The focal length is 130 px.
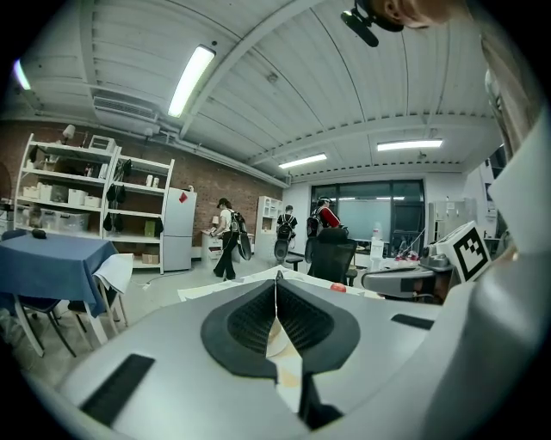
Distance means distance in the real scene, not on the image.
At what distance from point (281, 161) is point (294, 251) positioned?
2.96 meters

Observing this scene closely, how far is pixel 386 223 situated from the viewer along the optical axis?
2976mm

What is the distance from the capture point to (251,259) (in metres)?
3.40

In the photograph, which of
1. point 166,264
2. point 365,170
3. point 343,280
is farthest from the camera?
point 365,170

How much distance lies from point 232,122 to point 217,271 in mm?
2801

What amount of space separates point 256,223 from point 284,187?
6.208ft

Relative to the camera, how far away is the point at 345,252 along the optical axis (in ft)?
4.17

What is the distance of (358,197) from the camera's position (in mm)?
3545

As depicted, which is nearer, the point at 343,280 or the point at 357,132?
the point at 343,280

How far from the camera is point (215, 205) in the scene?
3.12 meters

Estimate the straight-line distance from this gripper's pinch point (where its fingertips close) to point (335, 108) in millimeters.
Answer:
2445

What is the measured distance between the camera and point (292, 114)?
184.0 cm

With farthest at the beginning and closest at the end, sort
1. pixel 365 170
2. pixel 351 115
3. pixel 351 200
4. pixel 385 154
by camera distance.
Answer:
pixel 351 200, pixel 365 170, pixel 385 154, pixel 351 115

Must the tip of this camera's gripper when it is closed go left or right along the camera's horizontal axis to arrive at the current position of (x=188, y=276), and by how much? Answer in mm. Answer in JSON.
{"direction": "left", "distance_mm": 1507}

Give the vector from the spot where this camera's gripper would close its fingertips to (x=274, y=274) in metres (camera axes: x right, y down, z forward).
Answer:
(-0.007, 0.318, 0.687)

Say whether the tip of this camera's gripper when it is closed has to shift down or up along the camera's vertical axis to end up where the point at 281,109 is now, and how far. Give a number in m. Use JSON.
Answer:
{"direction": "up", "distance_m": 1.792}

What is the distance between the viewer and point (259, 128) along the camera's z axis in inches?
89.29

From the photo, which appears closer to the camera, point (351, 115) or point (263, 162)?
point (351, 115)

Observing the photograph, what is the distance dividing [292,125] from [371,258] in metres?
3.43

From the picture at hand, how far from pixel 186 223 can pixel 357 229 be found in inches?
169.18

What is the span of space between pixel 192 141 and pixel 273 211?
10.158ft

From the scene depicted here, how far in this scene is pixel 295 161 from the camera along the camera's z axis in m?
2.80

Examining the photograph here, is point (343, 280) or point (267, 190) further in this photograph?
point (267, 190)

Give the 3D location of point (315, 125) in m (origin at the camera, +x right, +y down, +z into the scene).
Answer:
(0.751, -1.675, 2.019)

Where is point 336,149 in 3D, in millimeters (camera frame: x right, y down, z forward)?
(1440, -1583, 2660)

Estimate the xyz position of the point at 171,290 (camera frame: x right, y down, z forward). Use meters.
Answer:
(-1.434, 1.028, 1.410)

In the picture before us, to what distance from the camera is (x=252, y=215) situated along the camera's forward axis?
4.03 meters
